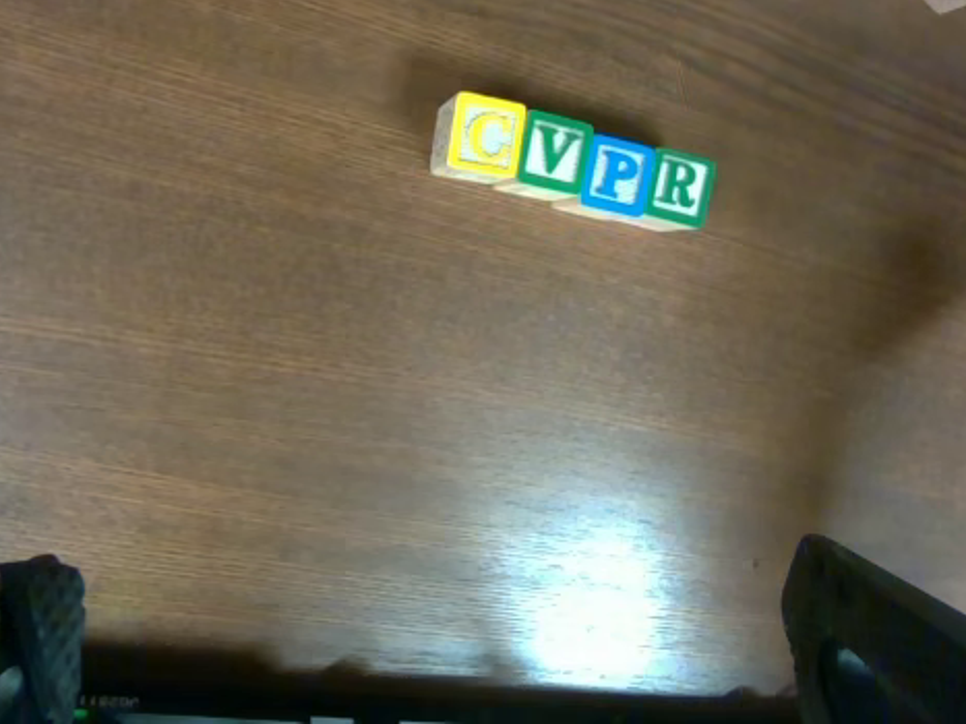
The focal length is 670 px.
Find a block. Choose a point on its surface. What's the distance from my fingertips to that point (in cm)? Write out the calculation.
Where the fingertips would meet: pixel (406, 590), depth ≈ 9.5 cm
Block: pixel (478, 123), depth ≈ 27.0 cm
Ahead = object depth − fingertip depth = 27.0 − 9.5 = 17.5 cm
Right of the fingertips ≈ 2.7 cm
Down from the fingertips ≈ -12.6 cm
Straight-line distance = √(ahead² + right² + down²) = √(17.5² + 2.7² + (-12.6)²) = 21.7 cm
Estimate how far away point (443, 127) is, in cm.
28.2
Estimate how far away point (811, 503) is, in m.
0.373
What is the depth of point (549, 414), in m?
0.329
